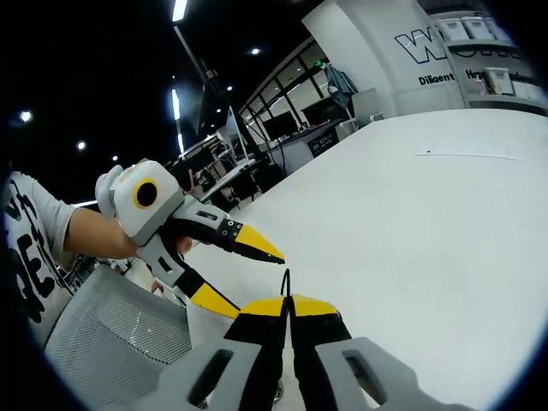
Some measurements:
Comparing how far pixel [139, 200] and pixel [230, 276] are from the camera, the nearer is pixel [139, 200].
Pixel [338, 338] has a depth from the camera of 6 centimeters.
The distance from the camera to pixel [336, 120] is 207 centimeters.
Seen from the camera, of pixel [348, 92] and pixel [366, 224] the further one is pixel [348, 92].
